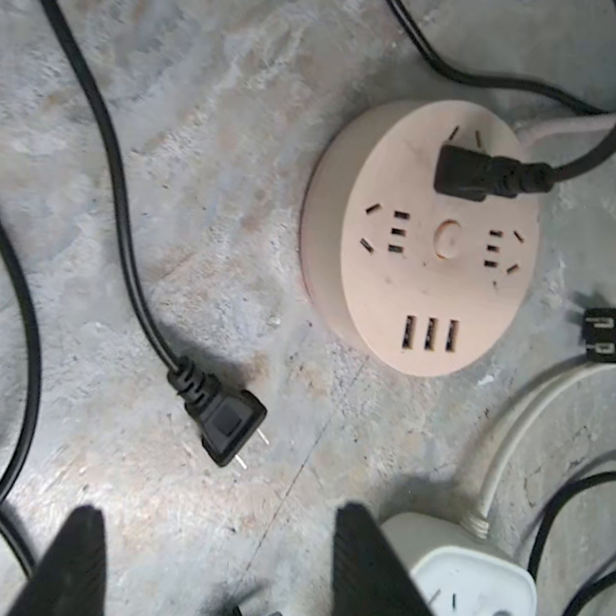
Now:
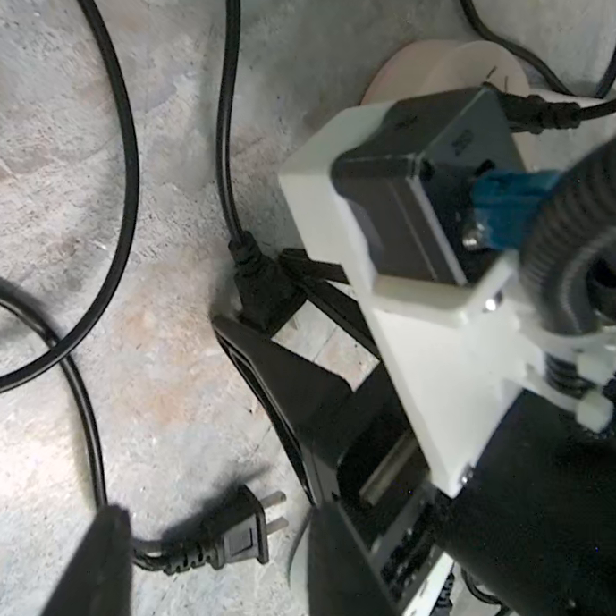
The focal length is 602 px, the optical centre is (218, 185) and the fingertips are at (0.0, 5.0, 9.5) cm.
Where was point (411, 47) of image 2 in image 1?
[362, 118]
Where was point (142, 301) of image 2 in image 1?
[81, 443]
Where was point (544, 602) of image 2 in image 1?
out of view
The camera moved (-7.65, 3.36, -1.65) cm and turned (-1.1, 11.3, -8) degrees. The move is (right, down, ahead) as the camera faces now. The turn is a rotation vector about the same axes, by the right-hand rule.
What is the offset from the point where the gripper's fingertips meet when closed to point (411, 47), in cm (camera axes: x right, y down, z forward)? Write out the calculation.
In image 1: (362, 118)
Lens distortion: small
Without the rotation = (362, 118) rotated by (1.1, -11.3, 8) degrees = (250, 120)
Disparity in x = 250 - 411 = -161 px
Pixels from centre = 250 - 218 = 32 px
Depth = (focal length · move right - pixels from centre · move ahead) / disparity = (602 · (-7.65) - 32 · (-1.65)) / (-161) = (-4605.3 - (-52.8)) / (-161) = -4552.5 / (-161) = 28.3 cm
Right of the camera ≈ 9.1 cm
Down from the camera ≈ -6.1 cm
Offset = (right, down, depth) - fingertips = (9.1, -6.1, 28.3) - (0.0, 5.0, 9.5) = (9.1, -11.1, 18.8) cm
Between the fingers? no
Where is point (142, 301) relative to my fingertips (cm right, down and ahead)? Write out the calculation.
In image 1: (81, 443)
Lens distortion: small
Without the rotation = (81, 443) rotated by (1.1, -11.3, 8) degrees = (-87, 416)
Disparity in x = -87 - 142 = -229 px
Pixels from centre = -87 - 218 = -305 px
Depth = (focal length · move right - pixels from centre · move ahead) / disparity = (602 · (-7.65) - (-305) · (-1.65)) / (-229) = (-4605.3 - 503.25) / (-229) = -5108.55 / (-229) = 22.3 cm
Right of the camera ≈ -2.8 cm
Down from the camera ≈ 4.0 cm
Offset = (right, down, depth) - fingertips = (-2.8, 4.0, 22.3) - (0.0, 5.0, 9.5) = (-2.8, -1.0, 12.8) cm
Between the fingers? no
